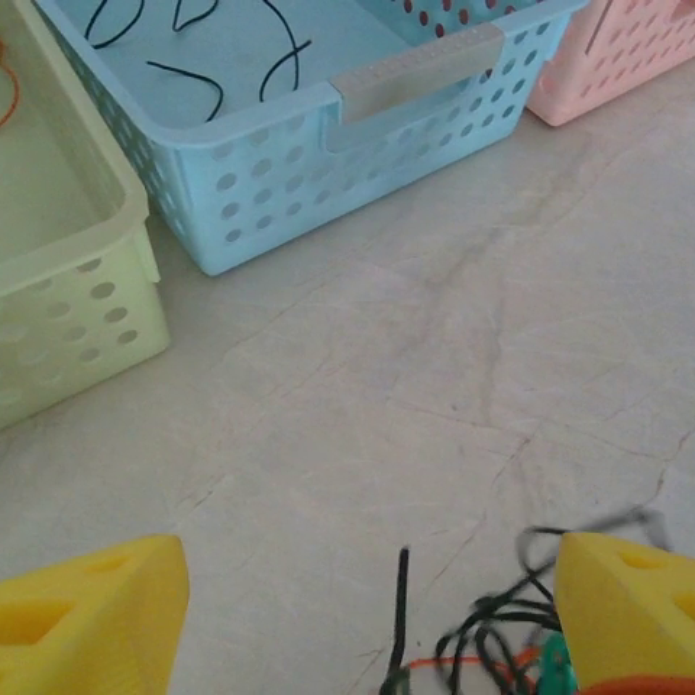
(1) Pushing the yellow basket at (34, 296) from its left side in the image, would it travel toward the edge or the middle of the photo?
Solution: the middle
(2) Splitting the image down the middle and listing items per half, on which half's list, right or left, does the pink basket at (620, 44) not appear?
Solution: left
